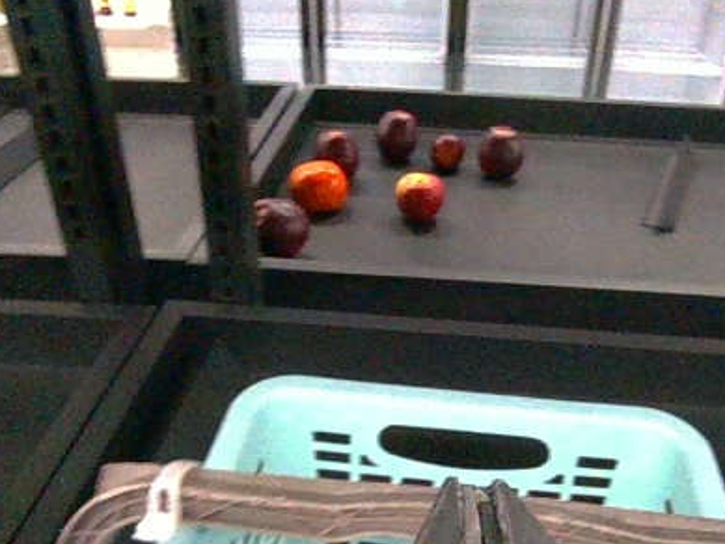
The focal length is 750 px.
Q1. Find the basket and give the pixel.
A1. (630,429)

Q2. Distance of the spot at (49,313) from the lens? No need to be exact. Tell me briefly.
A2. In this image, the depth of the spot at (49,313) is roughly 799 mm.

Q3. For the log: distance between the spot at (274,349) and the spot at (222,481)? No need to be exact. Tell me briefly.
A3. Measured in 3D, the distance from the spot at (274,349) to the spot at (222,481) is 532 mm.

